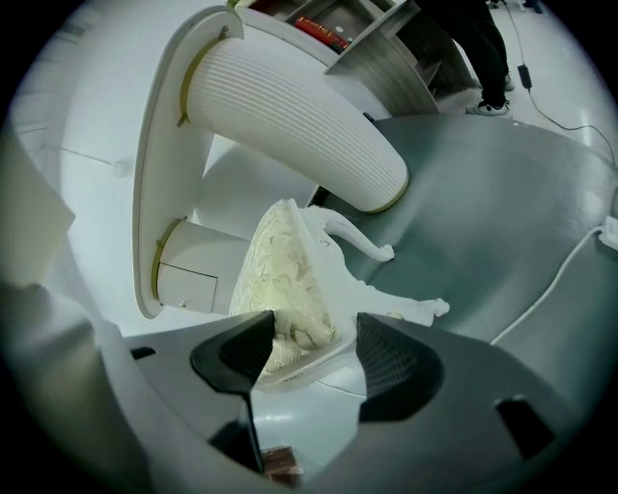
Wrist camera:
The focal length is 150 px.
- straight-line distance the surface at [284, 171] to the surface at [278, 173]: 1.4 in.
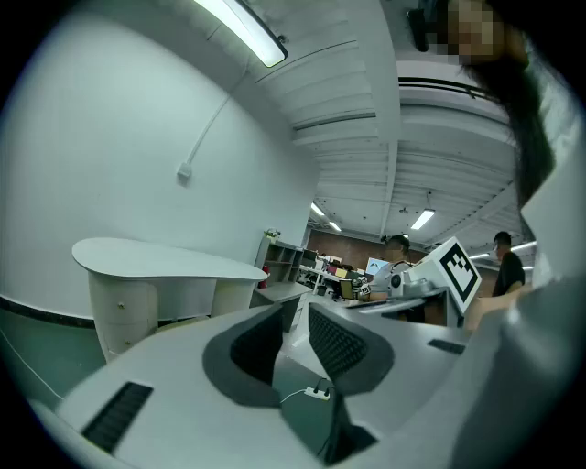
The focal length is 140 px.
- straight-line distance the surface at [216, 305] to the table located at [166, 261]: 18.0 in.
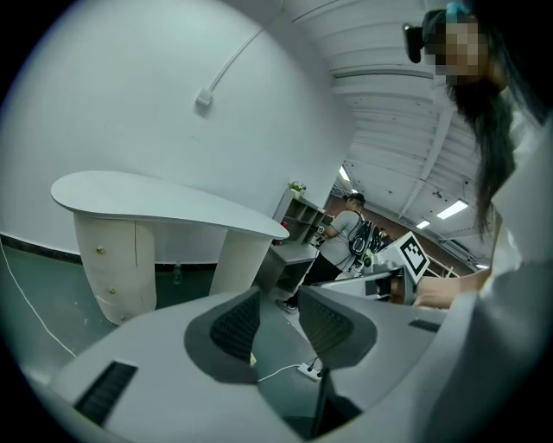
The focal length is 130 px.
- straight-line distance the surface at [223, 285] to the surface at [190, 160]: 33.4 in.
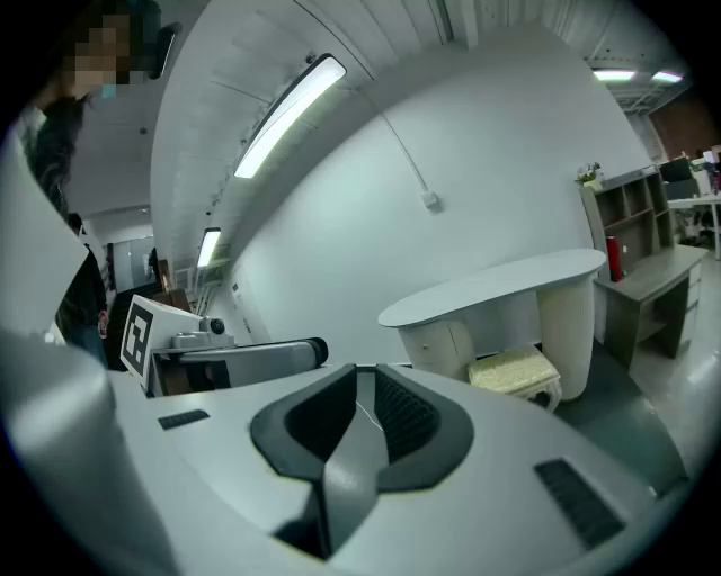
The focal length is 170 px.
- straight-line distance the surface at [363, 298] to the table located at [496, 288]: 41.5 in.
